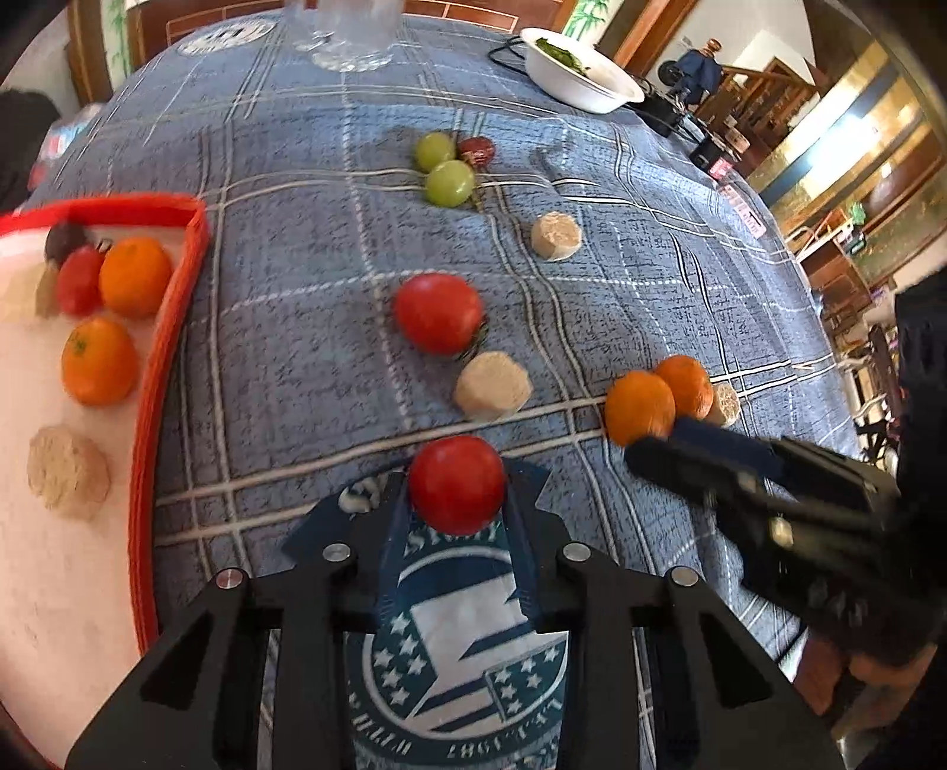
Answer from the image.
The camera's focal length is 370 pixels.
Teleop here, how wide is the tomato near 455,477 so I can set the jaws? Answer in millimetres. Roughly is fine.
30
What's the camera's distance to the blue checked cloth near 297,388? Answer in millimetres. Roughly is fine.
127
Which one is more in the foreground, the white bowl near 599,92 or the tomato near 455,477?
tomato
